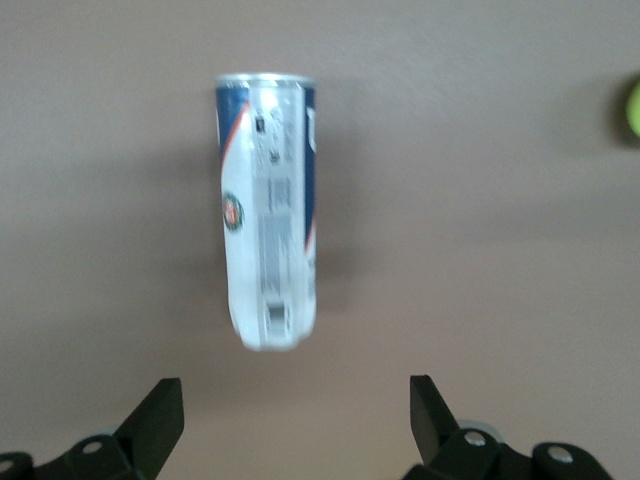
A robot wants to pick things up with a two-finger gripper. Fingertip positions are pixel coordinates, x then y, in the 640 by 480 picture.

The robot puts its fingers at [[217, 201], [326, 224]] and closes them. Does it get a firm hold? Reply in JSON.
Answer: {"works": true}

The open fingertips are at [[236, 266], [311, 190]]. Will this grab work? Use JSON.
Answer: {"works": false, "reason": "too_narrow"}

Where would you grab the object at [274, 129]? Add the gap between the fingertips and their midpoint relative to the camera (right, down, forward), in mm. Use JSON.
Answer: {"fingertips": [[216, 218], [329, 219]], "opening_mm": 90, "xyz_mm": [-39, -18, 307]}

